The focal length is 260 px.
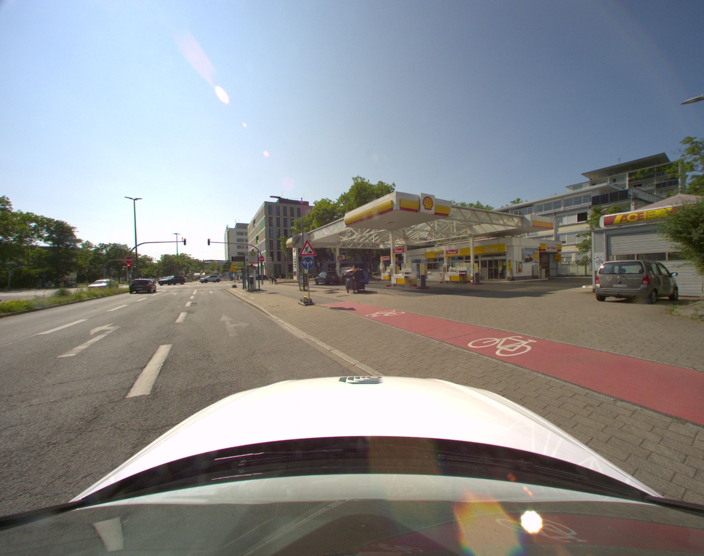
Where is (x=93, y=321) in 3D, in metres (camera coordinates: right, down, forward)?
(-9.65, 1.62, 9.65)

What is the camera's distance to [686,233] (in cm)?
713

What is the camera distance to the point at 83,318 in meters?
10.3

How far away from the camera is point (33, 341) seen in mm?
6368

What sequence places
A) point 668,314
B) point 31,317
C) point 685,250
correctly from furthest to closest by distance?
point 31,317 → point 685,250 → point 668,314

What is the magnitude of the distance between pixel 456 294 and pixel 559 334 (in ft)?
29.5

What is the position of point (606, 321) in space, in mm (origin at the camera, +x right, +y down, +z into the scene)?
(6039, 1067, 6365)

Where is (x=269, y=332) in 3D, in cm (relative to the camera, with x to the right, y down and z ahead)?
(-246, 154, 737)

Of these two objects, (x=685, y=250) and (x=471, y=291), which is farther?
(x=471, y=291)

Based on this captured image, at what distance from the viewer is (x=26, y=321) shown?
9.63 m

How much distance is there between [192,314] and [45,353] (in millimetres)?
5808

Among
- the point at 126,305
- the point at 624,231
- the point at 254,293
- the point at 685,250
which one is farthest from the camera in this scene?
the point at 254,293

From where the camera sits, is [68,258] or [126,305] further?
[68,258]

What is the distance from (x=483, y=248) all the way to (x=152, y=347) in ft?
95.8

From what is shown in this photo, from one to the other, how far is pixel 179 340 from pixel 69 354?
1853 mm

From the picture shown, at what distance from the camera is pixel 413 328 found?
6.71 m

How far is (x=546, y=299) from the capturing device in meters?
11.2

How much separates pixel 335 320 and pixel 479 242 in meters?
25.3

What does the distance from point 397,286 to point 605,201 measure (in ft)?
105

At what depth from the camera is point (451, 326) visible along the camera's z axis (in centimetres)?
670

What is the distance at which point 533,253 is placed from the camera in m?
27.8

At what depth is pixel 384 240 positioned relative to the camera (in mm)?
41400

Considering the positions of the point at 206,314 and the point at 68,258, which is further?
the point at 68,258
